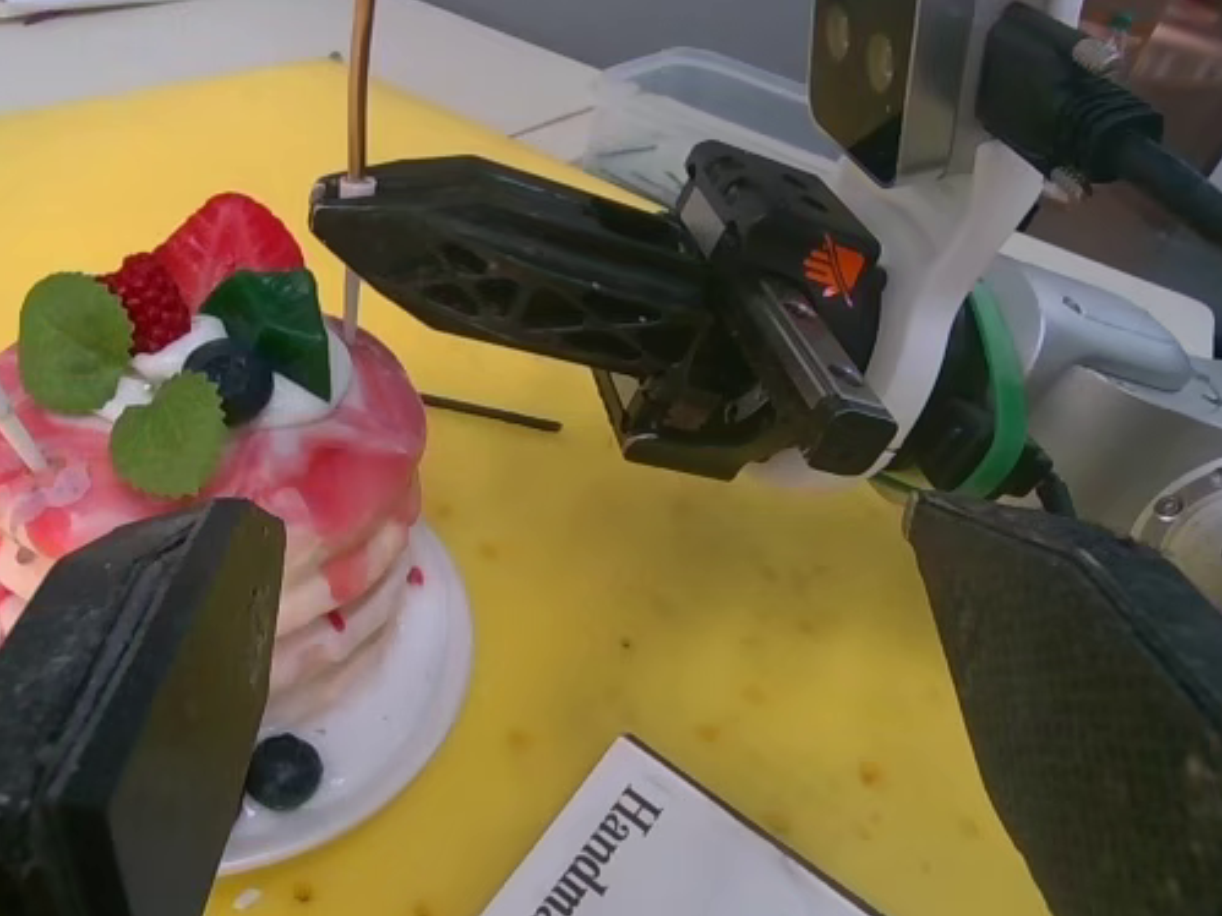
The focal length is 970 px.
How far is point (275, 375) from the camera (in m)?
0.17
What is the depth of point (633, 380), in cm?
19.4
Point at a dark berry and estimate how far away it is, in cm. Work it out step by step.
Pixel: (285, 767)
Opposite edges: (266, 807), (300, 739)
Size in pixels = √((300 - 266)² + (807 - 739)²) = 76 px
True size ≈ 1.3 cm
Distance = focal length · true size / size in pixels = 970 · 1.3 / 76 = 16.6 cm
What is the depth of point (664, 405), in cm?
19.3
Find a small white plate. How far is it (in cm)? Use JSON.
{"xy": [393, 711], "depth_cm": 19.2}
